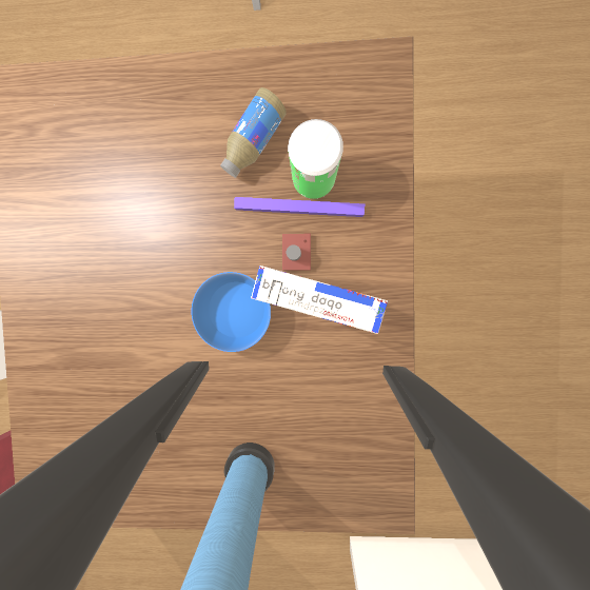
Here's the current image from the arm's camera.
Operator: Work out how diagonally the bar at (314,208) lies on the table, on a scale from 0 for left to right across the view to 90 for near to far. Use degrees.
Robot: 4
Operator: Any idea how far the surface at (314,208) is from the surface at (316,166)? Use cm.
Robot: 10.0
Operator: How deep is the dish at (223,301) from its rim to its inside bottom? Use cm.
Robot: 3.6
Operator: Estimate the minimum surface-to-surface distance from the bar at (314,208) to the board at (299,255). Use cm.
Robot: 3.5
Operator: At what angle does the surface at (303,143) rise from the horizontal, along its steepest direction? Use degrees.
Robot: 0
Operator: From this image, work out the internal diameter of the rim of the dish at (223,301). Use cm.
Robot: 13.0
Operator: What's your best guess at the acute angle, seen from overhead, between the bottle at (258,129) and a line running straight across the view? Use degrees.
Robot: 56
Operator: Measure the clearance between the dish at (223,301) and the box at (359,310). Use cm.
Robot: 0.7
